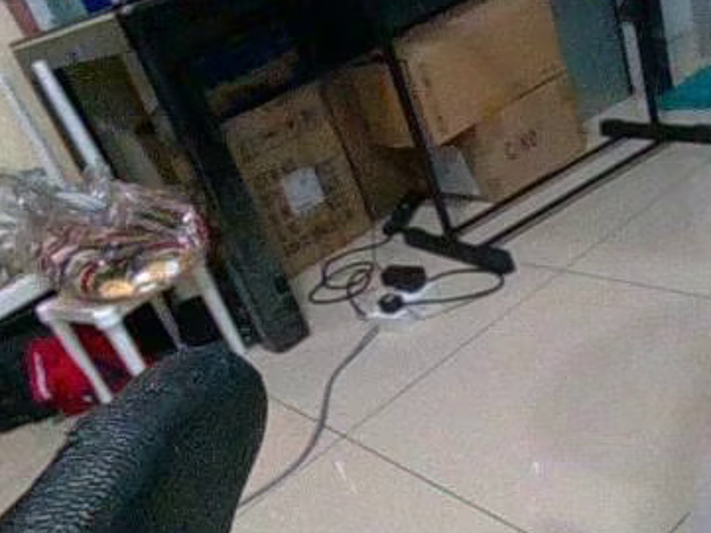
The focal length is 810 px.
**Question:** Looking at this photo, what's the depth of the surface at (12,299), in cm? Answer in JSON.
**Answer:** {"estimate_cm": 170.1}

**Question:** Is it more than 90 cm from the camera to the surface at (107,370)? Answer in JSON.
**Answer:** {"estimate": true}

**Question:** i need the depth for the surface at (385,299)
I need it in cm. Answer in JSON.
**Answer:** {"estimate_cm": 154.4}

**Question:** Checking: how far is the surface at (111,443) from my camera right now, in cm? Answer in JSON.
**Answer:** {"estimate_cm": 7.3}

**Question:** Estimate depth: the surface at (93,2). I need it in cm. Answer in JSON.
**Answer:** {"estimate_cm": 172.0}

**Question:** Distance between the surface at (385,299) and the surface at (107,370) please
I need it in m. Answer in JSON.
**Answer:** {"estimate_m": 0.604}

